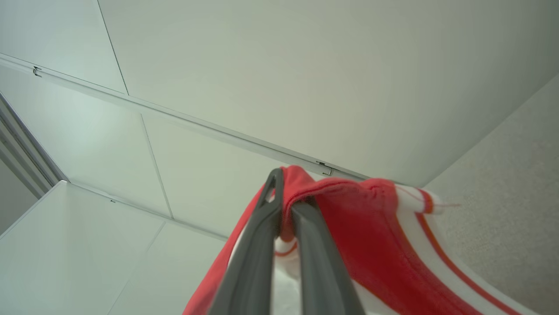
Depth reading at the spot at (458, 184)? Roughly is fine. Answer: 0.28 m
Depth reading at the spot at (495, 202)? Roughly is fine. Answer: 0.22 m
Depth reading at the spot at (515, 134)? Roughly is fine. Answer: 0.23 m
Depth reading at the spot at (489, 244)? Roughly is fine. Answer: 0.21 m
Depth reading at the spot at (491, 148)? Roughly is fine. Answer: 0.25 m
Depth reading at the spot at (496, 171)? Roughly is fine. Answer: 0.23 m
